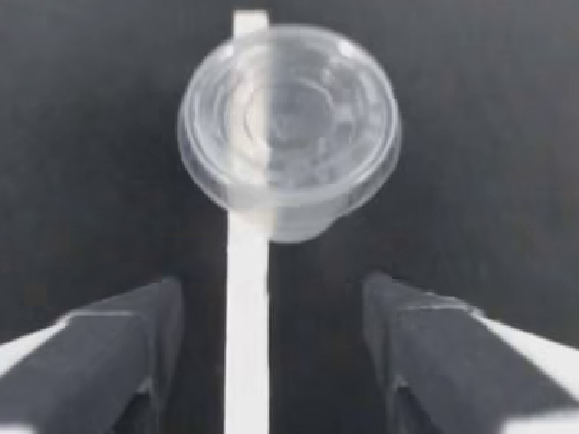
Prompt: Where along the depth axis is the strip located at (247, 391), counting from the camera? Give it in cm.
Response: 19.0 cm.

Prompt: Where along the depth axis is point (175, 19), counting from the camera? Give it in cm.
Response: 23.5 cm.

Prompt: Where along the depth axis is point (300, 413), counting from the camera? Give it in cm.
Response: 18.8 cm.

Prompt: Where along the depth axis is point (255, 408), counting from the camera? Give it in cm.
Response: 18.8 cm.

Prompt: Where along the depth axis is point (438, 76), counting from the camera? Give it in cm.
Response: 22.9 cm.

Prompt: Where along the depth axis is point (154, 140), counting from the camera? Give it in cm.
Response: 21.8 cm.

